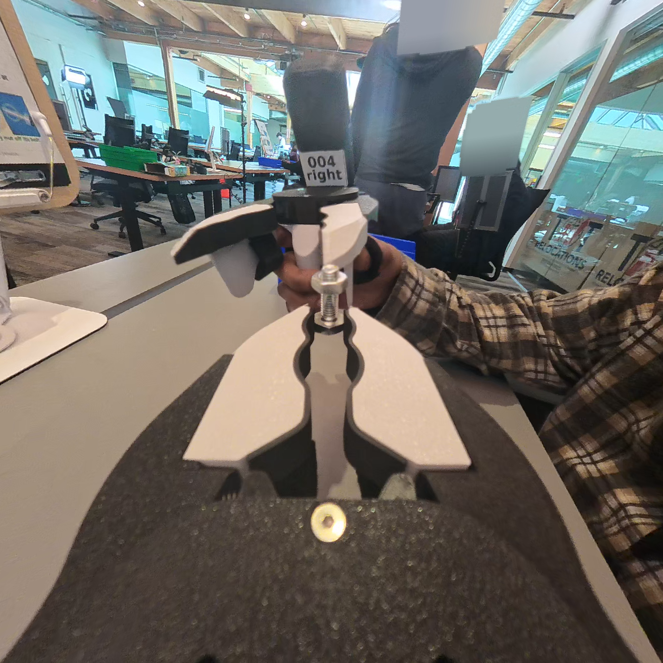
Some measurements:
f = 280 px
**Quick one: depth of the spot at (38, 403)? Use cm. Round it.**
Roughly 26 cm

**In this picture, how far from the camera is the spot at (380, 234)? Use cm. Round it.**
Roughly 120 cm

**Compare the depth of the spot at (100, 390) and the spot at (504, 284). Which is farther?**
The spot at (504, 284)

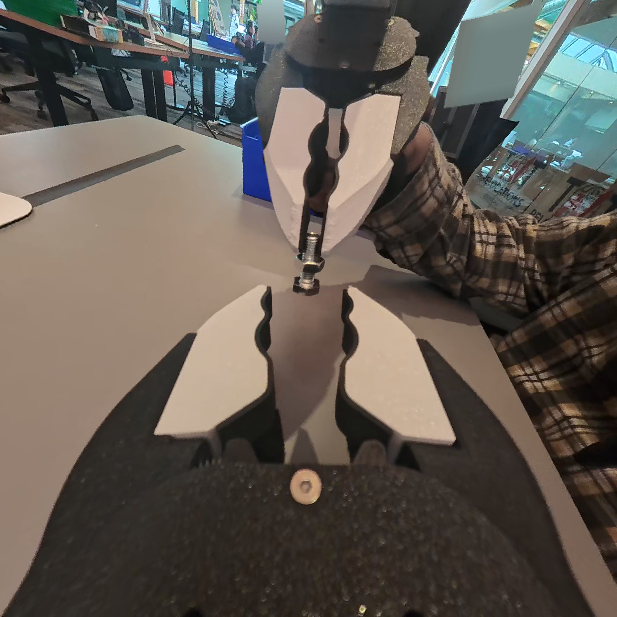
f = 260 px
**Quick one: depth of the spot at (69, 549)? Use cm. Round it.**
Roughly 4 cm

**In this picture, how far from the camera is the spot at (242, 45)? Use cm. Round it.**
Roughly 321 cm

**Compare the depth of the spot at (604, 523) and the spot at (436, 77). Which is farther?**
The spot at (436, 77)

